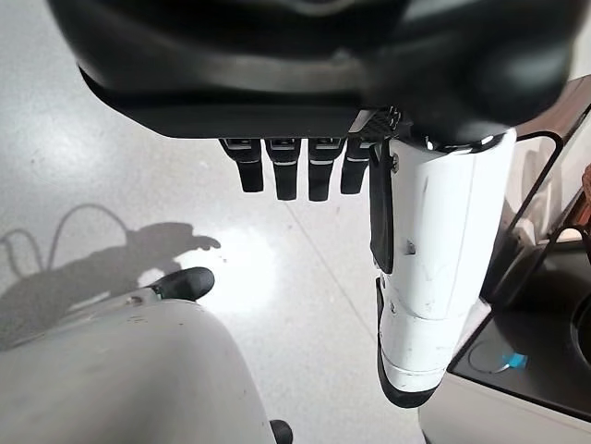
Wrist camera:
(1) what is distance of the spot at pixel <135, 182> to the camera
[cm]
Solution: Looks like 51.0 cm.
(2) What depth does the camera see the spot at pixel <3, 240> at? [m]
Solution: It's 0.447 m away.
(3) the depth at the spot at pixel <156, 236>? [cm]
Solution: Roughly 52.1 cm.
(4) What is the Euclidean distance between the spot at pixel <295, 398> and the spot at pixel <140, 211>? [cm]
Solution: Around 46.5 cm, point to point.
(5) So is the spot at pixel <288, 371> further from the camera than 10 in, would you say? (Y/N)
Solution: Y
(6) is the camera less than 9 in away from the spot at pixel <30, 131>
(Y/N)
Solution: N
